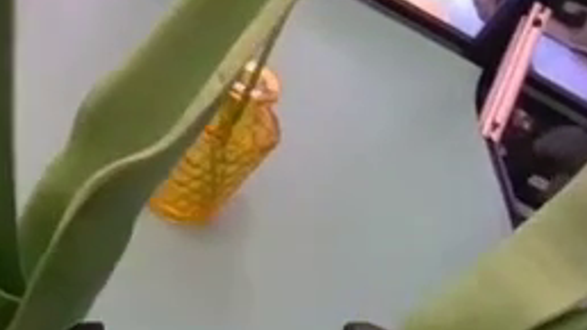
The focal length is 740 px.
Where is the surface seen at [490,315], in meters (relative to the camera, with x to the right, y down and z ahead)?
(0.030, 0.024, 0.120)

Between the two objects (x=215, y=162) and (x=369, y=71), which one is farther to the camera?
(x=369, y=71)

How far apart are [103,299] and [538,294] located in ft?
0.981

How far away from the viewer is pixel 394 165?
0.657 metres

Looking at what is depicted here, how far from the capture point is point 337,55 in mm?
743

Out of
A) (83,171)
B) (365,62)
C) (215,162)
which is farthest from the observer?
(365,62)

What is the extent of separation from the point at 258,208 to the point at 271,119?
0.089 meters

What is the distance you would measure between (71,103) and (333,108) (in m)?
0.262

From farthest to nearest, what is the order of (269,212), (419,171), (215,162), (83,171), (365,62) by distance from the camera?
(365,62), (419,171), (269,212), (215,162), (83,171)

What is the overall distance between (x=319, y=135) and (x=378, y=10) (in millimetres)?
310

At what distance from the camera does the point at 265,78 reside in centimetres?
43.4

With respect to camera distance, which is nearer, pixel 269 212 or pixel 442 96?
pixel 269 212

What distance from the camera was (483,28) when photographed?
2.930 feet

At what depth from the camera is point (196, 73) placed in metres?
0.092

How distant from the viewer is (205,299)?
42.2 centimetres

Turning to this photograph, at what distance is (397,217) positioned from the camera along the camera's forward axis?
1.970ft

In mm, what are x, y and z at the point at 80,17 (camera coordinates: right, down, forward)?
(-162, -113, 554)

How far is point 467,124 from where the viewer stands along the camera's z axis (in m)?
0.802

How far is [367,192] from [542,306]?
0.486 metres

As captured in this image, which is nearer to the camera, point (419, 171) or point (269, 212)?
point (269, 212)

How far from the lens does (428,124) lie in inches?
29.59

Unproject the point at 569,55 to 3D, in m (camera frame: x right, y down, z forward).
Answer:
(0.931, -0.367, 2.798)

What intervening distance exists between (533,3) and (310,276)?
501mm
